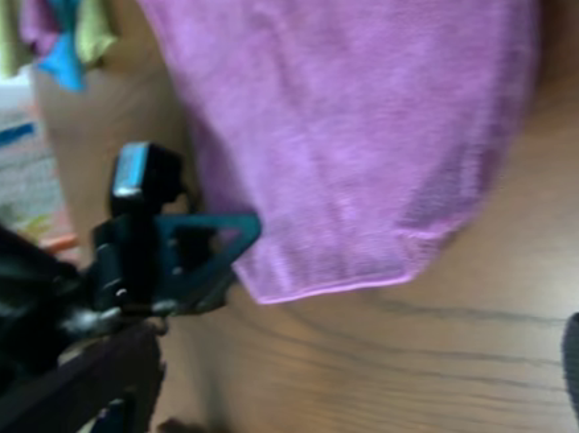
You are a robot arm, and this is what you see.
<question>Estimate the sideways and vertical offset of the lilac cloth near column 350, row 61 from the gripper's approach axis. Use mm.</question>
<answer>1 millimeter to the left / 43 millimeters up</answer>
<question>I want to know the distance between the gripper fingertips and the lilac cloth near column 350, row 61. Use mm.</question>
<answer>152 millimeters</answer>
